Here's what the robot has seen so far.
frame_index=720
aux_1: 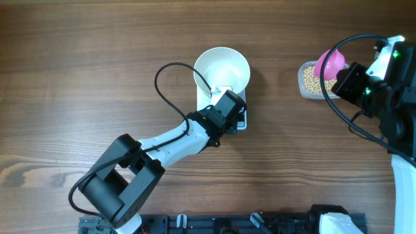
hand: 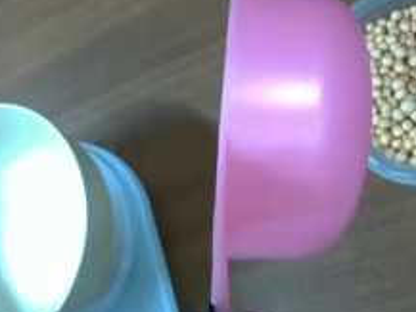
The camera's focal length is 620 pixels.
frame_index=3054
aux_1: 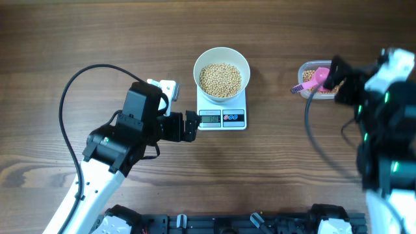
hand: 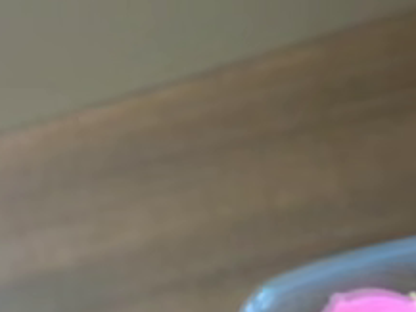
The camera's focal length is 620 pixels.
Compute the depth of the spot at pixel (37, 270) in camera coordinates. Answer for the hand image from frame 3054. 0.522 meters
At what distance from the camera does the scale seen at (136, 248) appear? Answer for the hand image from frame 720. 0.447 meters
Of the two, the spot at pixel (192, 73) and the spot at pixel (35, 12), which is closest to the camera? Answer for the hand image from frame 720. the spot at pixel (192, 73)
